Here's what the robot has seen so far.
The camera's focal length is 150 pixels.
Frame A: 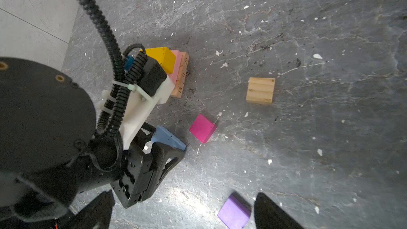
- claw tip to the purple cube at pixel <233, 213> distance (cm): 12.7
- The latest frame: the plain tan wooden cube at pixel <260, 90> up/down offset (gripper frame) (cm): up by 2.6
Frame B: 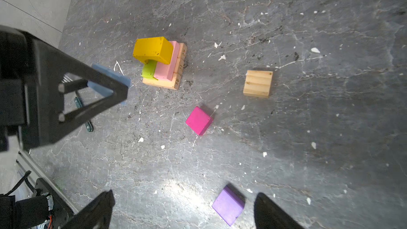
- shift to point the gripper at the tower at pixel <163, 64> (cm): left by 3.1, then up by 4.3
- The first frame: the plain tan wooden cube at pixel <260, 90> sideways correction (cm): right by 10.0
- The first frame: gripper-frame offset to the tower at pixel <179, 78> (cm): left by 0.4, then up by 2.2, then forward by 19.2
